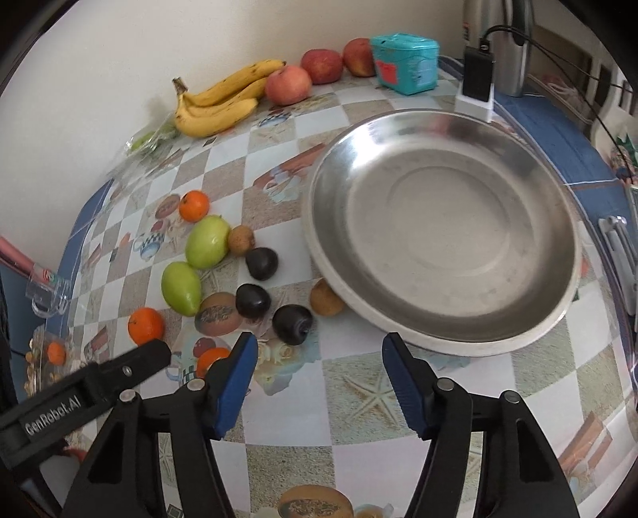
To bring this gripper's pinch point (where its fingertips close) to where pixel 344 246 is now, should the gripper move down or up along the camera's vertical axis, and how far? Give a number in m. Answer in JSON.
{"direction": "up", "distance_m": 0.057}

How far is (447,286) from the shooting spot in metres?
0.154

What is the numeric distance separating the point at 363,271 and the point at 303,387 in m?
0.090

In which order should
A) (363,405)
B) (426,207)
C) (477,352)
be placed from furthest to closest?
(426,207) > (363,405) > (477,352)

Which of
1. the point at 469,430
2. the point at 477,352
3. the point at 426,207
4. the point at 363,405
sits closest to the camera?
the point at 469,430

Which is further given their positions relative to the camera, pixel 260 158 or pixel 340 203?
pixel 260 158

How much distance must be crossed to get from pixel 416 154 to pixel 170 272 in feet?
0.829

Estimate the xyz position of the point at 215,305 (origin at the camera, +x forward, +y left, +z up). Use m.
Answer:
(0.198, 0.089, -0.028)

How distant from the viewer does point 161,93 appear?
0.334 metres

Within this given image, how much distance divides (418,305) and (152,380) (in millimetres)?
245

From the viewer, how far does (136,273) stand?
0.826ft

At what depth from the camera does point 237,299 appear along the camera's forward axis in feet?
0.563

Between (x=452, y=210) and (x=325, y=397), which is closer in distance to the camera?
(x=325, y=397)

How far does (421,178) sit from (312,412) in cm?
21.0

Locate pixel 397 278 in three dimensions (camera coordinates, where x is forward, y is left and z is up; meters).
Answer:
(0.166, -0.056, -0.003)

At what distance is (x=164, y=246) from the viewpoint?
25.2 cm

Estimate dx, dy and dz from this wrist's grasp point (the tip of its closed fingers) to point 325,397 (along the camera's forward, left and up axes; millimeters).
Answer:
(17, -4, -45)

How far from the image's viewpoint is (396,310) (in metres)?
0.146

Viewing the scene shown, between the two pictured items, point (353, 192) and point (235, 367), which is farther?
point (353, 192)

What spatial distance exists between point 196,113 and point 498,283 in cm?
49.1

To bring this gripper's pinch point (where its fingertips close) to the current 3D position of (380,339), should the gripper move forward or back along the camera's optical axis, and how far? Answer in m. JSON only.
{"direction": "forward", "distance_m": 0.025}

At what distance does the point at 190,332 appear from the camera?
0.194 metres

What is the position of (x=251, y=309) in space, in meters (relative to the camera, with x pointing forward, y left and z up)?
(0.170, 0.047, -0.025)

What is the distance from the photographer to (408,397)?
68 millimetres

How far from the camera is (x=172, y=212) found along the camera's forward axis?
0.898 ft

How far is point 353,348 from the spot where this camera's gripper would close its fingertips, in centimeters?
3.7

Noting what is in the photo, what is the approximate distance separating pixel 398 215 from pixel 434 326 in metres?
0.095
